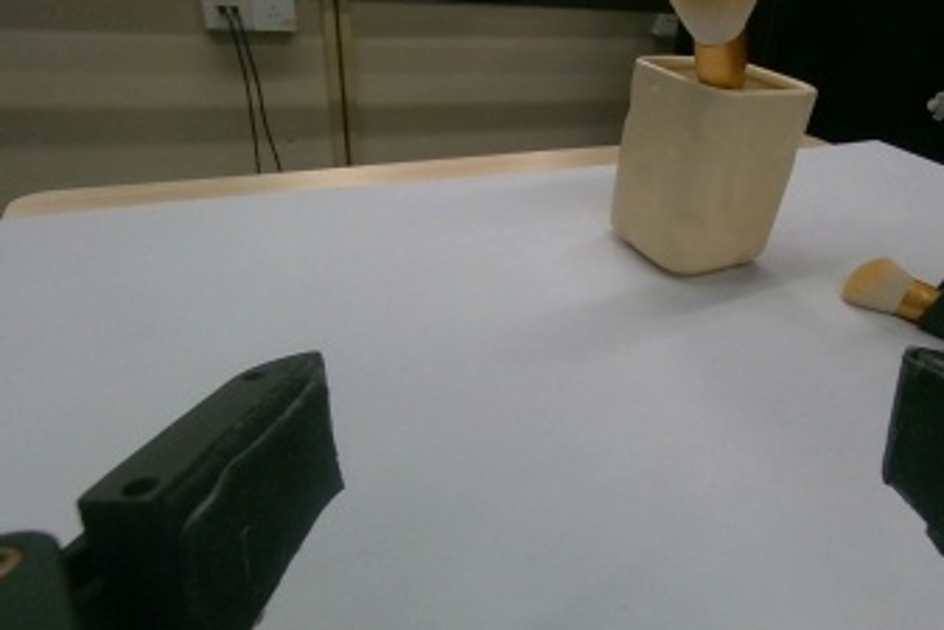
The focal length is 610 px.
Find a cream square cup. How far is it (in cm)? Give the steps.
Position in the image: (712, 138)
Opposite edges: (691, 273), (723, 91)
Apparent size = sqrt((723 - 691)**2 + (273 - 91)**2) = 185 px
Physical size ~ 10.1 cm
Distance = focal length * physical size / apparent size = 610 * 10.1 / 185 = 33.3 cm
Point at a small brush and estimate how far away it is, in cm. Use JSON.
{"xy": [883, 289], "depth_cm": 35.1}
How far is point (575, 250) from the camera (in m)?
0.375
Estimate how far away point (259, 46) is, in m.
1.269
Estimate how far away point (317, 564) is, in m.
0.182
